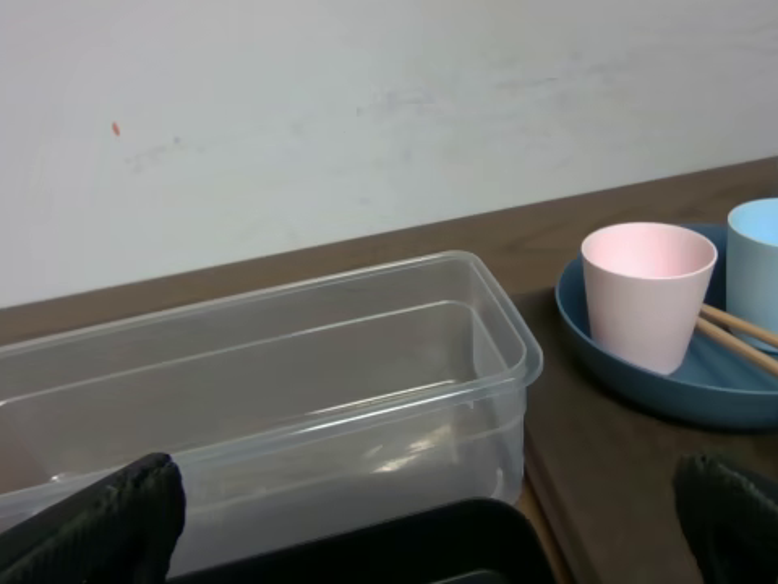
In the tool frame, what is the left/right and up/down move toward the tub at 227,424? Left: 13.4 centimeters, then down: 16.5 centimeters.
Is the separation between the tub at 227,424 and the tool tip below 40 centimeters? Yes.
